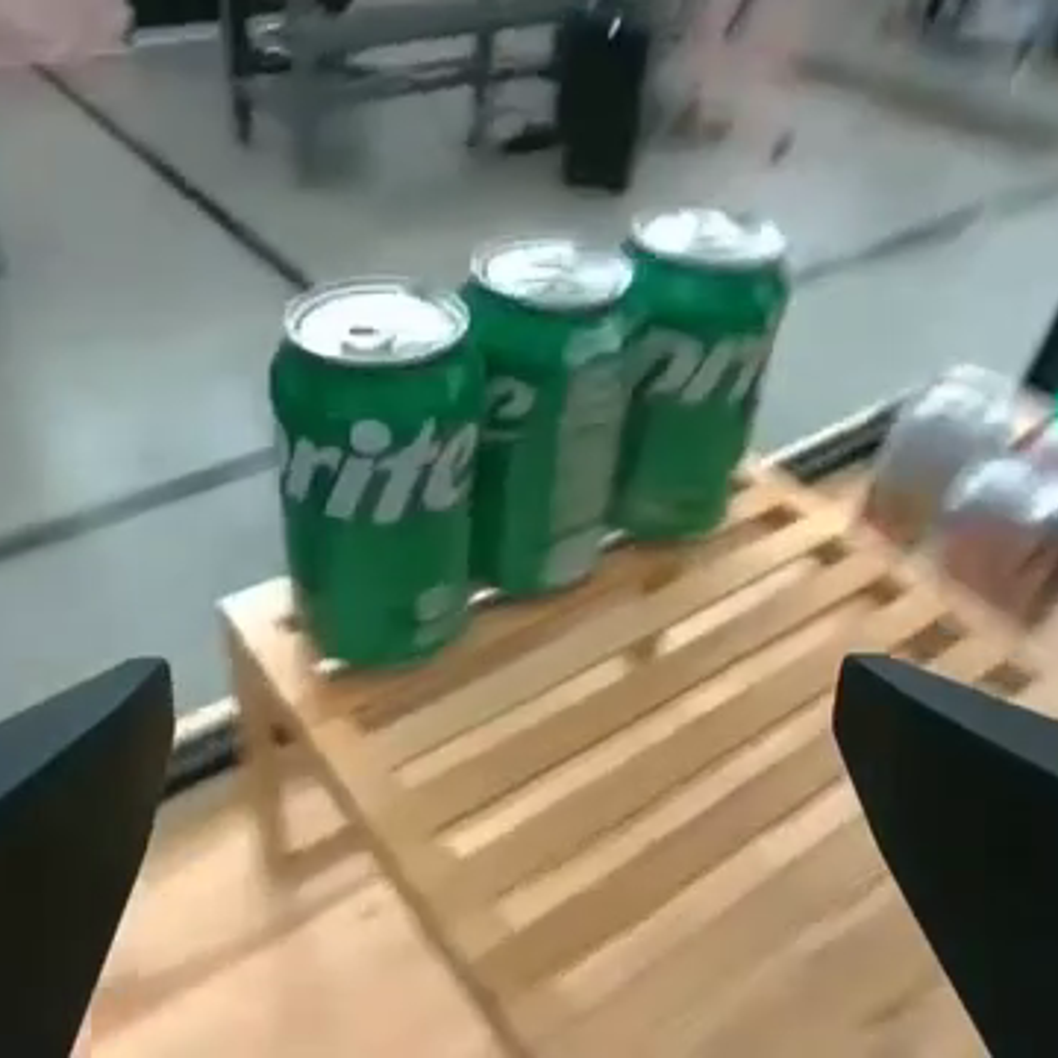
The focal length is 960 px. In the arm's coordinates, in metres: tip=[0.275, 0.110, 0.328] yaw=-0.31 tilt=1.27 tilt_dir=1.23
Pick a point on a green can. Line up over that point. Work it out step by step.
Green can: pixel (703, 307)
Spot straight below the gripper: below the image
Gap right in the image ≈ 0.090 m
Gap up in the image ≈ 0.235 m
Image right, in the arm's axes = (cos(yaw), sin(yaw)) = (cos(-0.31), sin(-0.31)) = (0.952, -0.305)
Image up, in the arm's axes = (-sin(yaw), cos(yaw)) = (0.305, 0.952)
Move = gap right × image right + gap up × image up = 0.090 × (0.952, -0.305) + 0.235 × (0.305, 0.952) = (0.157, 0.196) m
New position = tip + move = (0.275, 0.110) + (0.157, 0.196) = (0.432, 0.306) m
Distance to move = √(0.157² + 0.196²) = 0.251 m
Already lined up (within 0.02 m)? 0.251 ≥ 0.02, so no
